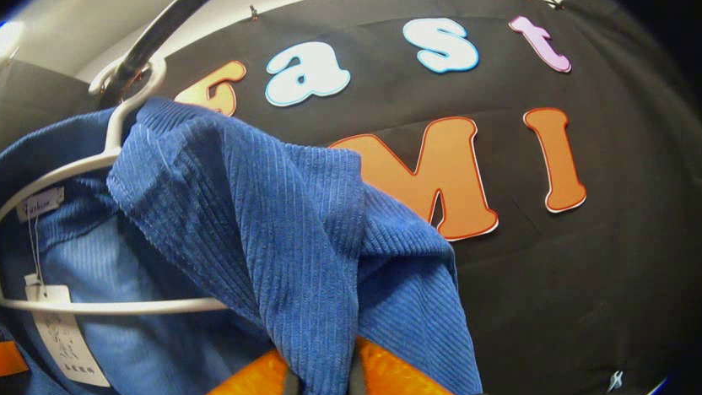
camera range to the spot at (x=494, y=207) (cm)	57.3
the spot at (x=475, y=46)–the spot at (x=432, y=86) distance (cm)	24.0
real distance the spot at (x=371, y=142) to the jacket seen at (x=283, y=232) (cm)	55.3
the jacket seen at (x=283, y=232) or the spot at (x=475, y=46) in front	jacket seen at (x=283, y=232)
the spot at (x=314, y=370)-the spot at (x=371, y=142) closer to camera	spot at (x=314, y=370)
